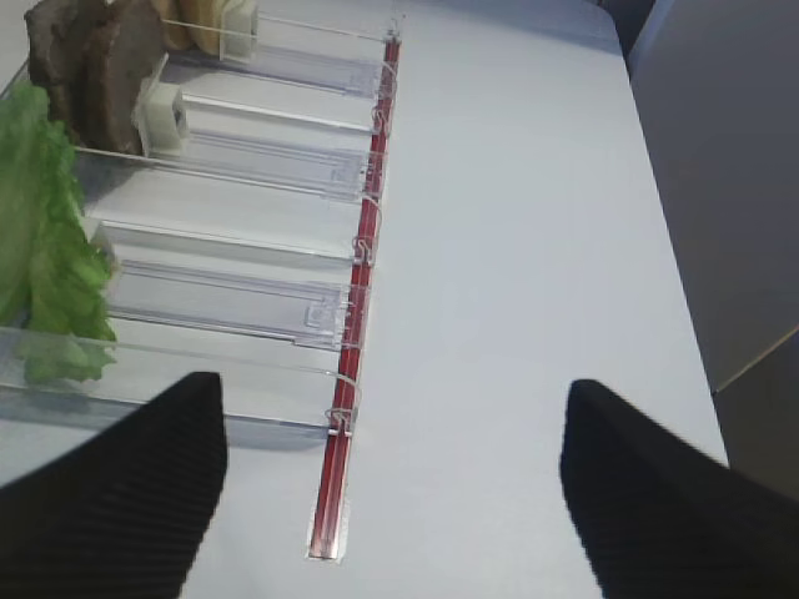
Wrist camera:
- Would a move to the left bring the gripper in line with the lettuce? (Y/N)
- Y
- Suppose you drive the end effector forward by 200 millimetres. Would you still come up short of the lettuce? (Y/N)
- N
